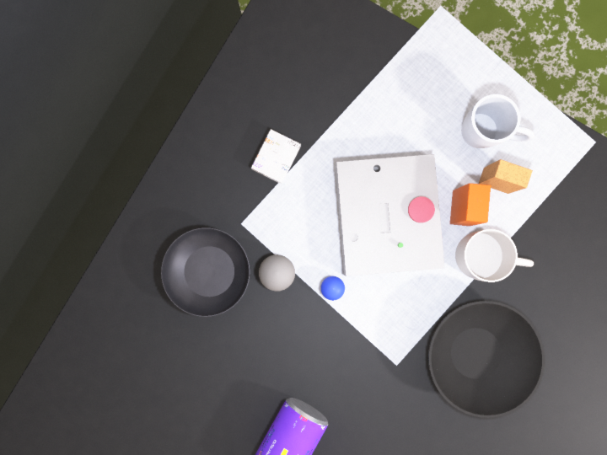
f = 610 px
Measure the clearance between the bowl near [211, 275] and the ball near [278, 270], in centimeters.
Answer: 1.4
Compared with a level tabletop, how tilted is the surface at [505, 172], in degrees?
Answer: 0
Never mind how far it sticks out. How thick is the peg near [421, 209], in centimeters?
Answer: 4.0
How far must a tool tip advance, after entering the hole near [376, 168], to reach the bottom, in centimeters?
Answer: 2.1
